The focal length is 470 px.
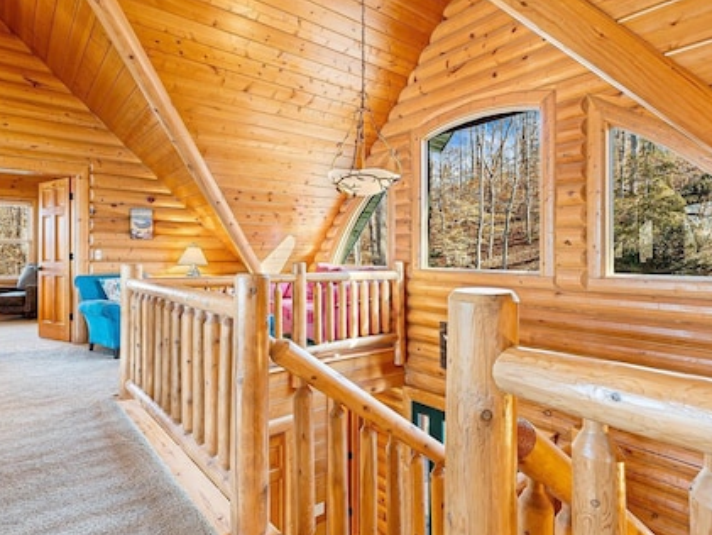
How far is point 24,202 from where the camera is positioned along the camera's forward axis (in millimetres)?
8562

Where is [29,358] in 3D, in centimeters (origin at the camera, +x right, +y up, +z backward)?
(-321, -90, -493)

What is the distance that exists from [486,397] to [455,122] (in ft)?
14.2

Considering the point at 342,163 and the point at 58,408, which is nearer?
the point at 58,408

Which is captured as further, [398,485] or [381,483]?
[381,483]

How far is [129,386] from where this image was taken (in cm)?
330

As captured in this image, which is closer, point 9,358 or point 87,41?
point 87,41

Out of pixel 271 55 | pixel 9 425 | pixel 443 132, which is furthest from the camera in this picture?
pixel 443 132

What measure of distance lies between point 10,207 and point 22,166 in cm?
470

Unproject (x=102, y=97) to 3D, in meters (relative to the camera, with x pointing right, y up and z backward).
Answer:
(-2.53, 1.72, -4.95)

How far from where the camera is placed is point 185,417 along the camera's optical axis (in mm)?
2362

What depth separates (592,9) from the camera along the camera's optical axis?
1.82 meters

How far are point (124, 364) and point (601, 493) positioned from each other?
3.43 meters

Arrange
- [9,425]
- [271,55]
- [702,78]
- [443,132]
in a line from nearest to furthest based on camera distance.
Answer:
[702,78] < [9,425] < [271,55] < [443,132]

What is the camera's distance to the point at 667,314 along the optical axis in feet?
10.5

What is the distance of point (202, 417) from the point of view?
222 cm

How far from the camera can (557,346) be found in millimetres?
3813

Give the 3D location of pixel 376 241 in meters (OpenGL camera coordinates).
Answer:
(0.28, 0.33, -5.97)

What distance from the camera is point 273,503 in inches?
144

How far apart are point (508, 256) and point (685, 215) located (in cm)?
149

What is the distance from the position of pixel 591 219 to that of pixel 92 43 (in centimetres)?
427

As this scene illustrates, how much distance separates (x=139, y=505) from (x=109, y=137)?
4823 mm

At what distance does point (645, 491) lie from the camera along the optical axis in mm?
3319
